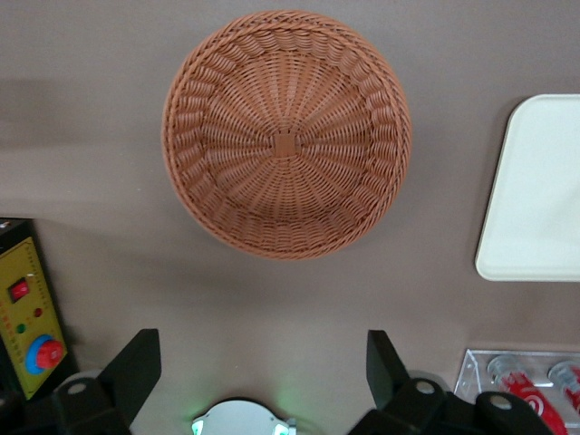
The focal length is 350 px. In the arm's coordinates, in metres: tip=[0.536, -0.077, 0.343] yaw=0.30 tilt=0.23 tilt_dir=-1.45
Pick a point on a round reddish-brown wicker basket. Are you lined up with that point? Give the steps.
Round reddish-brown wicker basket: at (286, 133)
Going straight down, the gripper lands at: (291, 167)
Gap right in the picture ≈ -0.005 m
Gap up in the picture ≈ 0.044 m
Picture right, in the arm's axes = (cos(yaw), sin(yaw)) = (cos(0.30), sin(0.30)) = (0.955, 0.296)
Picture up, in the arm's axes = (-sin(yaw), cos(yaw)) = (-0.296, 0.955)
Move = gap right × picture right + gap up × picture up = -0.005 × (0.955, 0.296) + 0.044 × (-0.296, 0.955) = (-0.018, 0.041) m
Target = tip + move = (0.536, -0.077) + (-0.018, 0.041) = (0.518, -0.036) m
Distance to move = √((-0.018)² + 0.041²) = 0.045 m
Lined up (within 0.02 m)? 0.045 ≥ 0.02, so no
